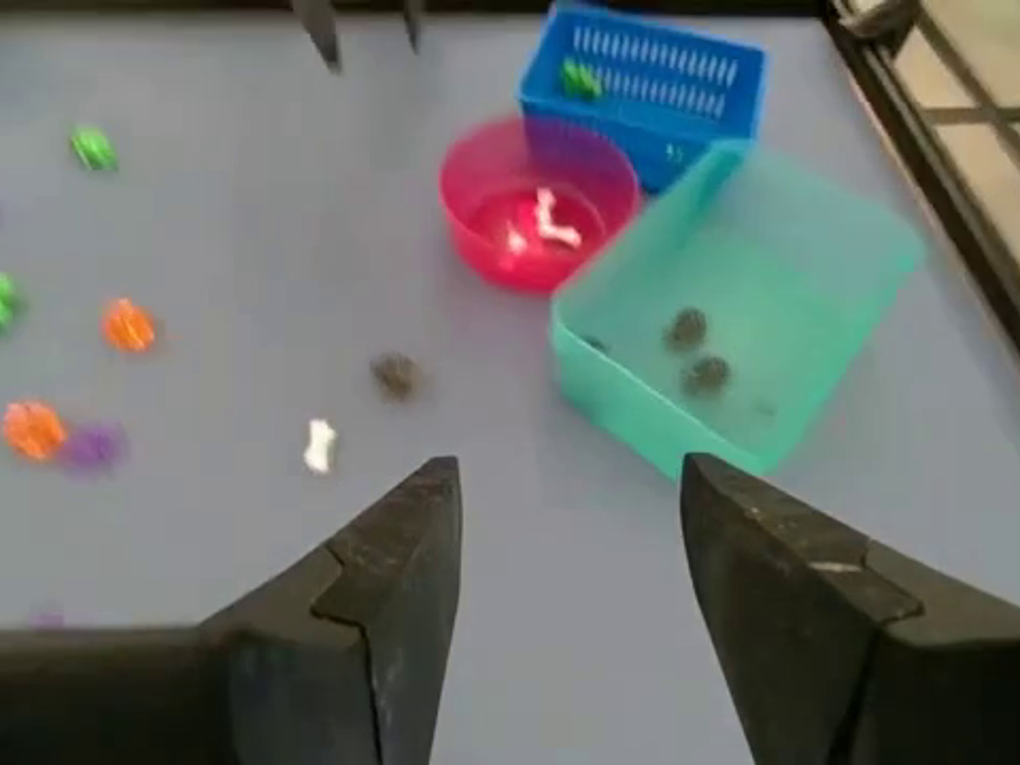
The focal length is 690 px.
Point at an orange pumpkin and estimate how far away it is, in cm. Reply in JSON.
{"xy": [35, 434], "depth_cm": 34.3}
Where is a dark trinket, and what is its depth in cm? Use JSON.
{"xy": [687, 330], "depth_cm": 38.6}
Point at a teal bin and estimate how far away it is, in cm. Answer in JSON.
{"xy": [757, 247], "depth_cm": 43.8}
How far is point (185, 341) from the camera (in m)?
0.385
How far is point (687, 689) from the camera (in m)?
0.301
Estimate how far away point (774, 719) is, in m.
0.077
